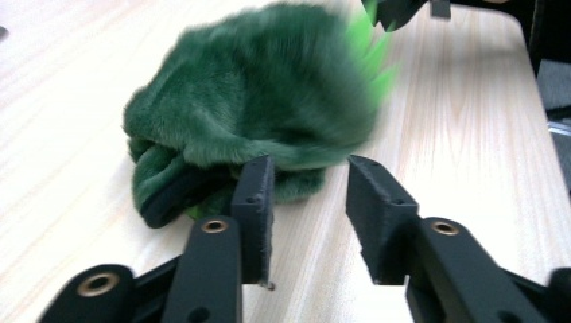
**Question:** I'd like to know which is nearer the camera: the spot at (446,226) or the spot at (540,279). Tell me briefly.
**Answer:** Should be the spot at (446,226).

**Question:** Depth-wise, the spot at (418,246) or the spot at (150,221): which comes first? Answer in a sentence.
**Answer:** Pretty sure it's the spot at (418,246).

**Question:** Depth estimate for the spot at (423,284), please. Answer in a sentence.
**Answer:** It's 6.8 centimeters away.

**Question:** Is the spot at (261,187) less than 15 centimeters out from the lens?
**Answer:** Yes.

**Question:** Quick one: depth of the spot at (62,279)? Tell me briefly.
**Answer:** Close to 14.9 centimeters.

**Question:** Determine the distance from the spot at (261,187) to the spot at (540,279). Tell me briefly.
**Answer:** roughly 16.7 centimeters

